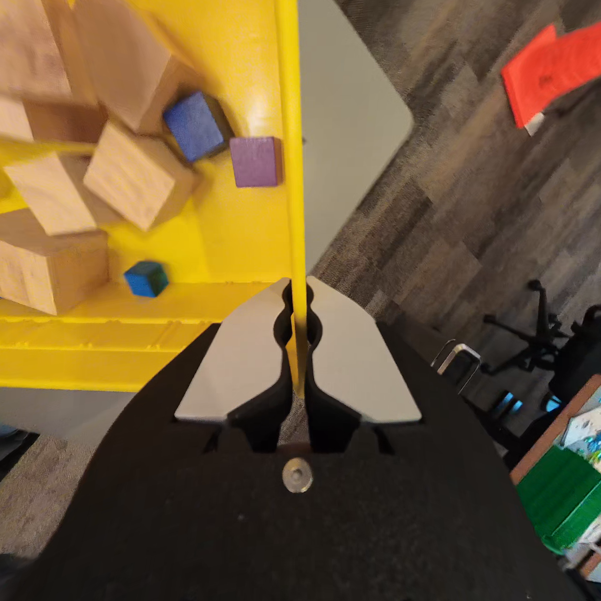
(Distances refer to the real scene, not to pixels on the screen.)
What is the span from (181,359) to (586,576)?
8.230 ft

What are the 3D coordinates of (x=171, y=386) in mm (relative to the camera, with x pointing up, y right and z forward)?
(-24, -36, 71)

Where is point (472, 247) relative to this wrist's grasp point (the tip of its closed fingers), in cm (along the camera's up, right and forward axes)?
(29.4, 97.9, 129.3)

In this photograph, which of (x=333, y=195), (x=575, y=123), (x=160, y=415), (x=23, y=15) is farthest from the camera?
(x=575, y=123)

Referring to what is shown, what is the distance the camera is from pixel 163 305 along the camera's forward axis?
181mm

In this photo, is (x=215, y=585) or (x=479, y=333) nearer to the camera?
(x=215, y=585)

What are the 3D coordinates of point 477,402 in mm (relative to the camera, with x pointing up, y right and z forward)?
(-762, 1326, 1886)

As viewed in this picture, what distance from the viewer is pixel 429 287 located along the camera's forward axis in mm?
1433

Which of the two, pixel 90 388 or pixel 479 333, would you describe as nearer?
pixel 90 388

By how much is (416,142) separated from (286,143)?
137.5 cm

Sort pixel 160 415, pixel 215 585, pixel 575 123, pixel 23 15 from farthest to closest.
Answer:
pixel 575 123 → pixel 23 15 → pixel 160 415 → pixel 215 585

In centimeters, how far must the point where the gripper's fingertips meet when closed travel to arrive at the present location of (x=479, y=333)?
194.9

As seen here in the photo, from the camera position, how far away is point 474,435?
2.37 inches

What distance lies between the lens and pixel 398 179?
1181 mm

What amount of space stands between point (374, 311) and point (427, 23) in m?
1.228

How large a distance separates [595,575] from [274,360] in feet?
8.471

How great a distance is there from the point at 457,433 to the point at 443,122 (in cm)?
152.7

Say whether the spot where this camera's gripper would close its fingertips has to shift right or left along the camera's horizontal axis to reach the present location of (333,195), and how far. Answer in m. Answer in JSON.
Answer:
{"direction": "right", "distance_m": 0.057}

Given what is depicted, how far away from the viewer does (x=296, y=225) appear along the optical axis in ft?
0.295

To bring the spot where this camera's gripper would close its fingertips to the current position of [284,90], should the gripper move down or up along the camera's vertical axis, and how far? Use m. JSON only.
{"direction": "up", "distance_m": 0.050}

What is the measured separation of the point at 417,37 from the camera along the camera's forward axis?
3.340ft

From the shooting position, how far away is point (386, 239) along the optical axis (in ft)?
4.124

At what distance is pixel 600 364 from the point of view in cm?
129.0

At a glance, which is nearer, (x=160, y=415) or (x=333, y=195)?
(x=160, y=415)

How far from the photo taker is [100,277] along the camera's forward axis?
0.647ft

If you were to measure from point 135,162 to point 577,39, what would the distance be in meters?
1.774

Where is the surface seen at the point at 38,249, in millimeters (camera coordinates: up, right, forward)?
(30, -155, 150)
